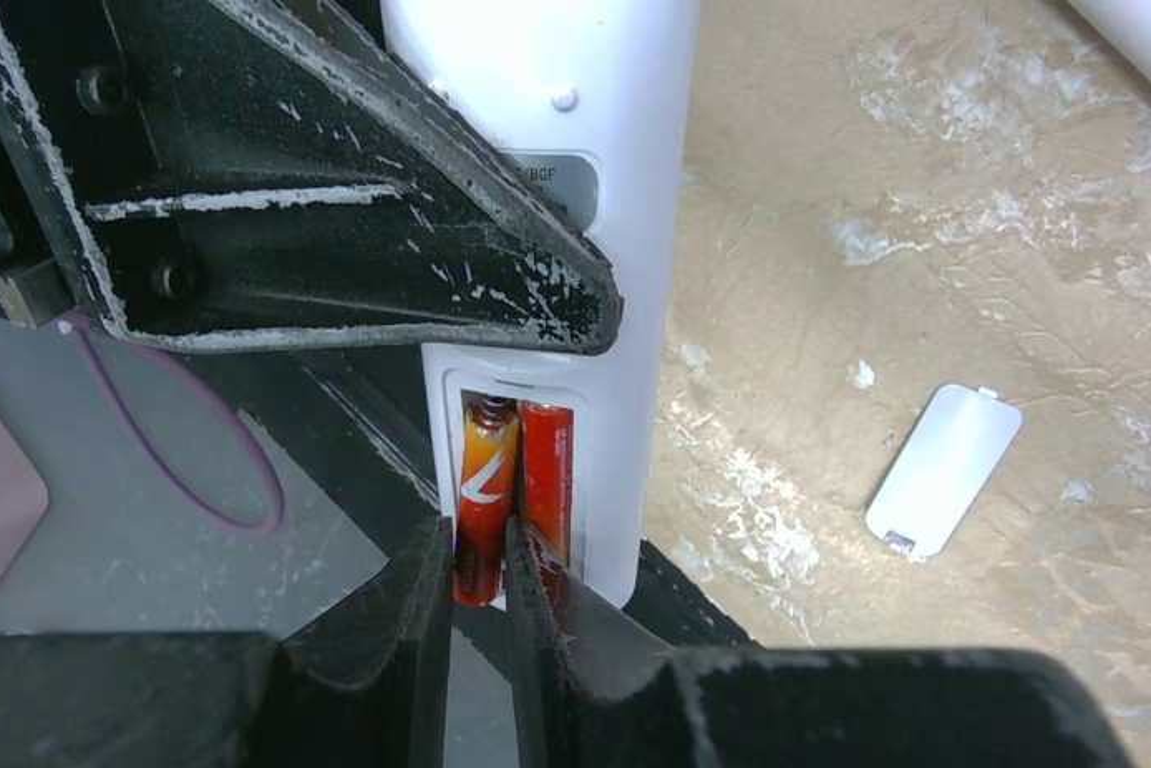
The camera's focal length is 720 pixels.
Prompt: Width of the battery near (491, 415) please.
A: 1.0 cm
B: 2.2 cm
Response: A

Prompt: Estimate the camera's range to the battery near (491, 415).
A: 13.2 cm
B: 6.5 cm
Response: A

